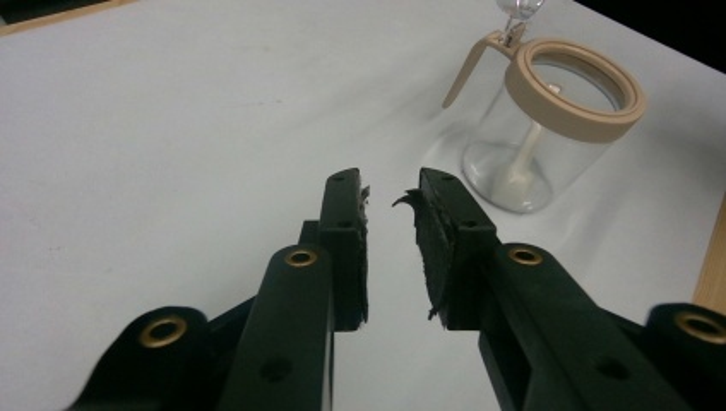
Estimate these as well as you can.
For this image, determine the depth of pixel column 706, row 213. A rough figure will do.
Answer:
about 313 mm
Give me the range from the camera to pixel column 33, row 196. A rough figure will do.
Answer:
about 214 mm
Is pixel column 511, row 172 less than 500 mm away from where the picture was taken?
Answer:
yes
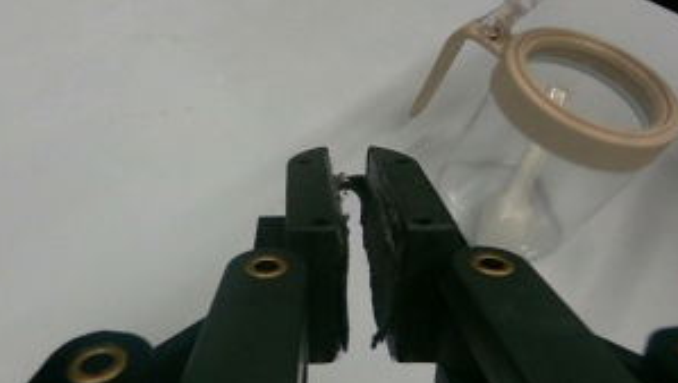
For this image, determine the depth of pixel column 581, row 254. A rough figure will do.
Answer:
about 283 mm
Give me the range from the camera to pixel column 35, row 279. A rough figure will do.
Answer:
about 204 mm
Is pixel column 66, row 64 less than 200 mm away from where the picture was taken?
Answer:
no
